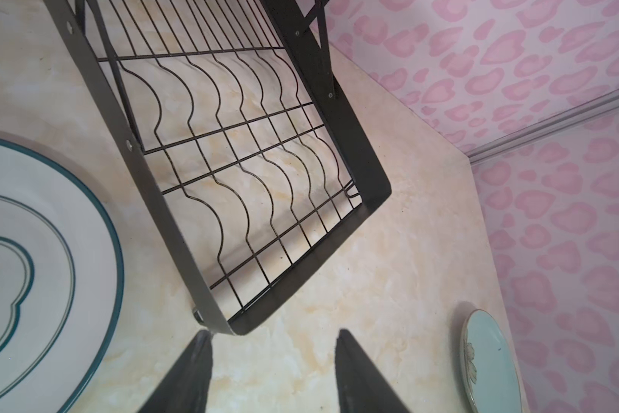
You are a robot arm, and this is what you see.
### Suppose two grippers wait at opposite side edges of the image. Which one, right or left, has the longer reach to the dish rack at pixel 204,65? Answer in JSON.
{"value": "right"}

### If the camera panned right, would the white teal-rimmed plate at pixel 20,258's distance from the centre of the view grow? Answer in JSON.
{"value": "yes"}

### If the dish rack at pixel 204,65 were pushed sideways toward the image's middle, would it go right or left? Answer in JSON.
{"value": "right"}

